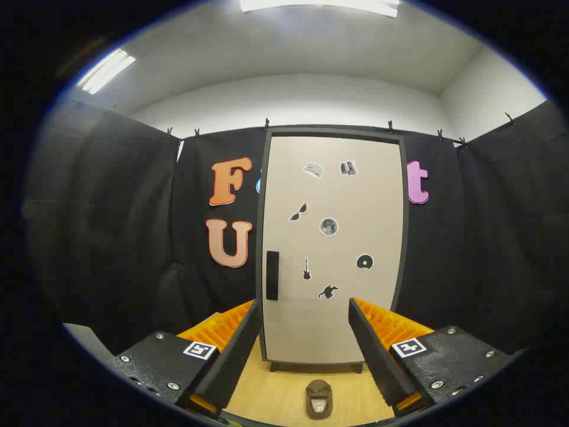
[request] I want to know how far the spot at (297, 312) is from the camera. I need it in centimetres.
[reply] around 44.3 centimetres
[request] At what distance from the camera does the spot at (270, 263) appear? I need it in centimetres.
[reply] around 45.1 centimetres
[request] What's the distance to the spot at (352, 204) from the camera position? I need it in centimetres.
[reply] around 43.3 centimetres
[request] Distance of the spot at (207, 266) from camera < 160 centimetres? Write 1 for yes and 0 for no.
[reply] 1
[request] how far away is the spot at (268, 115) from the camera in this shot
I need it in centimetres.
[reply] around 125.5 centimetres
[request] Tell me the distance from the viewpoint to the spot at (185, 134). I need it in centimetres.
[reply] around 135.0 centimetres
